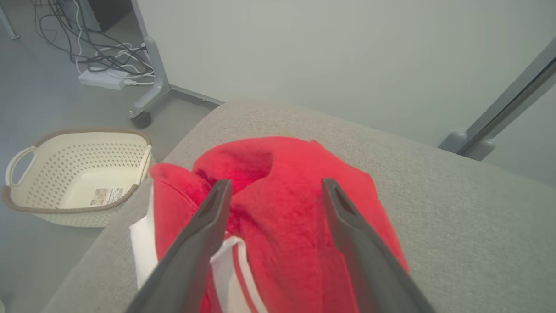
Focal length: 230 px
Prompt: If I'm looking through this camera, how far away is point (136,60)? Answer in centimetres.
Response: approx. 111.5 centimetres

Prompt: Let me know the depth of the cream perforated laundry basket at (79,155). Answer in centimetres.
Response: approx. 63.0 centimetres

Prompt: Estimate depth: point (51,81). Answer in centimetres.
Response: approx. 100.9 centimetres

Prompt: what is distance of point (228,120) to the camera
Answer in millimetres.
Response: approx. 333 millimetres

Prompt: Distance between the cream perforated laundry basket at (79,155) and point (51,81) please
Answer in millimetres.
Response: approx. 710 millimetres

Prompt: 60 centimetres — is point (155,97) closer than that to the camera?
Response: no

